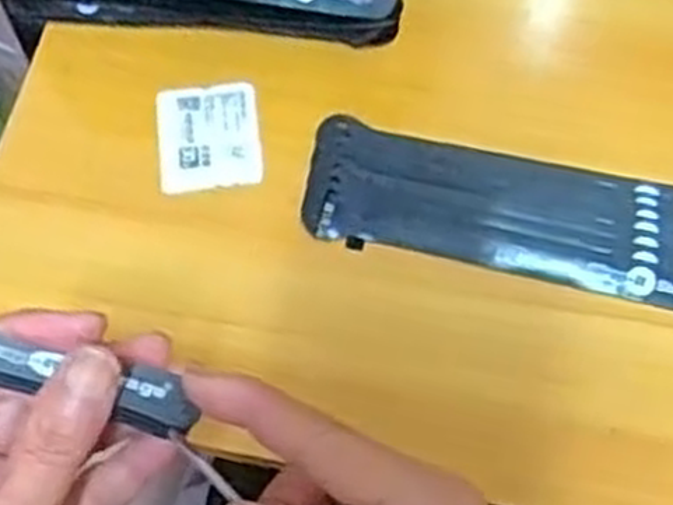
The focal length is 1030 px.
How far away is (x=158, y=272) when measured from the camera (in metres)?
0.48

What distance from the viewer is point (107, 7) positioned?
0.54 m

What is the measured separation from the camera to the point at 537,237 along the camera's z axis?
0.48 metres

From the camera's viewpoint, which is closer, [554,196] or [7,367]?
[7,367]

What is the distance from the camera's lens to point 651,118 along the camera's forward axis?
51.2 centimetres

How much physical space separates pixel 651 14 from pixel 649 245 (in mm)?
133

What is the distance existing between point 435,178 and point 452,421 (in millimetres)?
122

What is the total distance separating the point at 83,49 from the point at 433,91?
0.18m

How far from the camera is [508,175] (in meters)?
0.50

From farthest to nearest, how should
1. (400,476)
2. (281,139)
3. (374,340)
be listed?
(281,139) → (374,340) → (400,476)

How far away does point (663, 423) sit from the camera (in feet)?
1.47

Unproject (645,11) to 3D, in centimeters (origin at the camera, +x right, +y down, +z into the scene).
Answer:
(15.8, -12.3, 53.4)

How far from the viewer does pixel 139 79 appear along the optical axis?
1.723 ft

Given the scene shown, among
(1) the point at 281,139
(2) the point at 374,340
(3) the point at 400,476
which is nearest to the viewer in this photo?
(3) the point at 400,476

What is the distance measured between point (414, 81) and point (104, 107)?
0.15 metres

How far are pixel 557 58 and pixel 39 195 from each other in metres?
0.26

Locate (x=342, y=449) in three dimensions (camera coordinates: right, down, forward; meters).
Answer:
(0.001, 0.053, 0.274)

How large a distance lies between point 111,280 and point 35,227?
0.05 meters

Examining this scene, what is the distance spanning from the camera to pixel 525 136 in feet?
1.66

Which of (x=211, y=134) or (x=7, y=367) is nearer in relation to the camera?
(x=7, y=367)

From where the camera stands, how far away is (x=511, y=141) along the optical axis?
19.96 inches

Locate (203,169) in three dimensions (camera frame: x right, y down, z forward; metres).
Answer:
(-0.065, -0.040, 0.507)

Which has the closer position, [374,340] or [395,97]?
[374,340]
